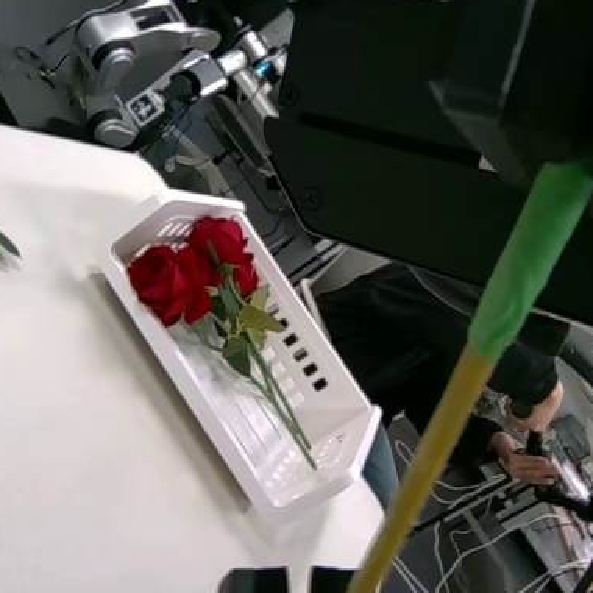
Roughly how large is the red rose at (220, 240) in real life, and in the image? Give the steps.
Actual size ≈ 7.2 cm
Edges: (188, 238), (245, 243)
Size in the image = √((245 − 188)² + (243 − 238)²) = 57 px
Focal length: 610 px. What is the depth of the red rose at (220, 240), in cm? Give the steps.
Depth = focal length × actual size / size in the image = 610 × 7.2 / 57 = 77.1 cm
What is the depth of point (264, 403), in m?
0.812
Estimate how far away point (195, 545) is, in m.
0.542
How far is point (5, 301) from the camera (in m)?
0.519
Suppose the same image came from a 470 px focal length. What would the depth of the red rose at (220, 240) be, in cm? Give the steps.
Depth = focal length × actual size / size in the image = 470 × 7.2 / 57 = 59.4 cm
